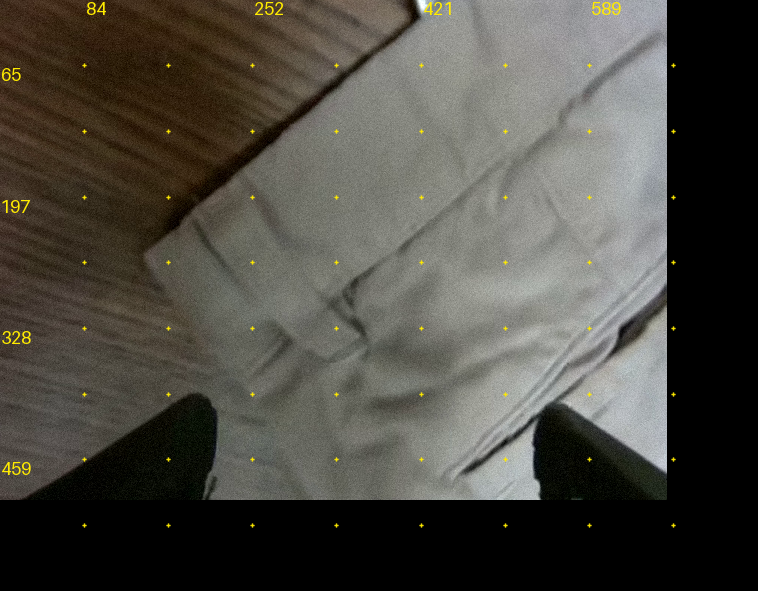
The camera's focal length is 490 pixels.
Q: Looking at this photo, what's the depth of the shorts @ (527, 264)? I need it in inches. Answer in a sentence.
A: Measured from the camera, the shorts @ (527, 264) are 5.5 inches away.
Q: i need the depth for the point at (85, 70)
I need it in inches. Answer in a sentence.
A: The point at (85, 70) is at a depth of 4.5 inches.
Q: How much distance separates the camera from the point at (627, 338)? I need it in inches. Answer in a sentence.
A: From the lens, the point at (627, 338) is about 6.0 inches away.
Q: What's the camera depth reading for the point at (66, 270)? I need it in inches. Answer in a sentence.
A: From the viewpoint of this photo, the point at (66, 270) is 4.8 inches away.
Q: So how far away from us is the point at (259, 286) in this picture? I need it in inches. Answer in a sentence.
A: The camera depth at the point at (259, 286) is 5.1 inches.
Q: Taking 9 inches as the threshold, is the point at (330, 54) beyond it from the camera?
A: no
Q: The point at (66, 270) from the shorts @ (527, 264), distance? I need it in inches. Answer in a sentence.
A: The real-world distance between the point at (66, 270) and the shorts @ (527, 264) is approximately 4.9 inches.
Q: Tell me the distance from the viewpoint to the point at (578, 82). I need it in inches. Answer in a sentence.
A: Seen from the camera, the point at (578, 82) lies at a depth of 5.2 inches.
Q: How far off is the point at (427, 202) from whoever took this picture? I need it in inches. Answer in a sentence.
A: The range from the camera to the point at (427, 202) is 5.2 inches.
